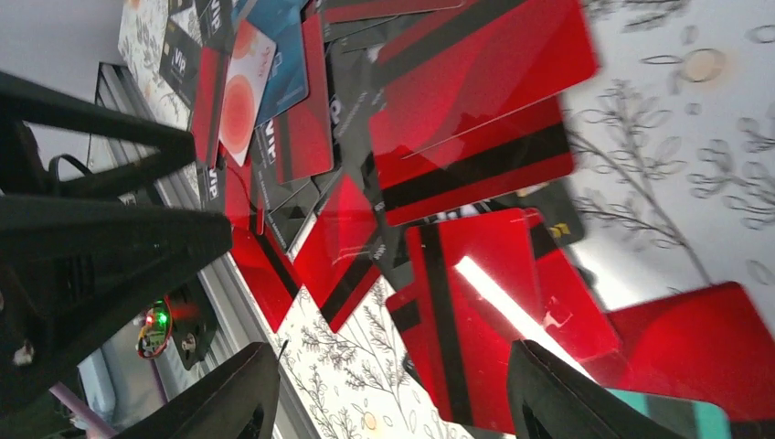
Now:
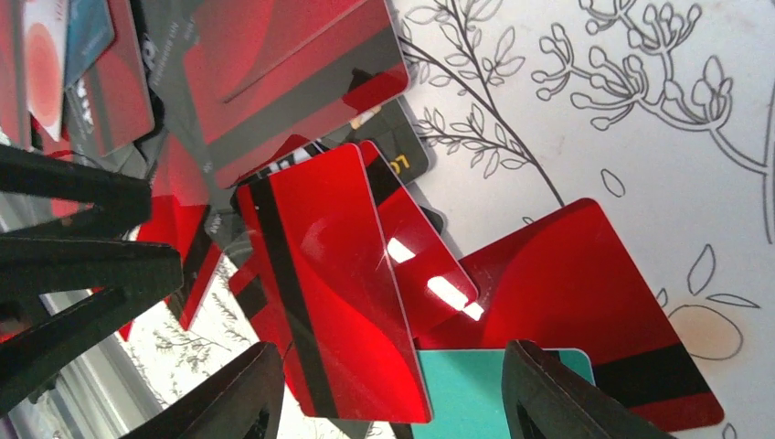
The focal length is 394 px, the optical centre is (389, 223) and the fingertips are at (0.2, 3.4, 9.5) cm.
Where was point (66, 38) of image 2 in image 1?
[263, 90]
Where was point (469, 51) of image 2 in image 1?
[633, 150]
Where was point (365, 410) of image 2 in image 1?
[501, 424]
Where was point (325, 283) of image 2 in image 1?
[479, 316]
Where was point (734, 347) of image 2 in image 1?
out of view
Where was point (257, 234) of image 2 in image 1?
[420, 267]
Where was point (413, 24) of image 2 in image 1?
[583, 121]
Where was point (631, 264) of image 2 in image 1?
[771, 341]
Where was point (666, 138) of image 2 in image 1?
out of view
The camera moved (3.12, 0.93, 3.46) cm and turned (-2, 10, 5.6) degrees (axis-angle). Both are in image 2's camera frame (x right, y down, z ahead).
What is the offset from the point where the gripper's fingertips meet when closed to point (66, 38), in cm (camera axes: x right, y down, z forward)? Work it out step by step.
In image 1: (263, 90)
Lens distortion: small
Corrected for the turn = (263, 90) rotated by (2, -10, -5.6) degrees = (165, 81)
Disparity in x = 165 - 66 = 99 px
Pixels from centre = 165 - 389 = -224 px
Depth = (focal length * move right - pixels from centre * move ahead) / disparity = (394 * 3.12 - (-224) * 3.46) / 99 = (1229.28 - (-775.04)) / 99 = 2004.32 / 99 = 20.2 cm
Right of the camera ≈ -16.8 cm
Down from the camera ≈ -9.6 cm
Offset = (right, down, depth) - fingertips = (-16.8, -9.6, 20.2) - (0.2, 3.4, 9.5) = (-17.0, -13.0, 10.7) cm
Would the fingertips close on that exact spot? no
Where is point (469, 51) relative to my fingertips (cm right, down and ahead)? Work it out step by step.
In image 1: (633, 150)
Lens distortion: small
Corrected for the turn = (633, 150) rotated by (2, -10, -5.6) degrees = (540, 124)
Disparity in y = 124 - 51 = 73 px
Pixels from centre = 124 - 223 = -99 px
Depth = (focal length * move down - pixels from centre * move ahead) / disparity = (394 * 0.93 - (-99) * 3.46) / 73 = (366.42 - (-342.54)) / 73 = 708.96 / 73 = 9.7 cm
Right of the camera = (x - centre x) * depth / focal length = (469 - 389) * 9.7 / 394 = 2.0 cm
Down from the camera = (y - centre y) * depth / focal length = (51 - 223) * 9.7 / 394 = -4.2 cm
Offset = (right, down, depth) - fingertips = (2.0, -4.2, 9.7) - (0.2, 3.4, 9.5) = (1.8, -7.6, 0.2) cm
Would the fingertips close on that exact spot? no
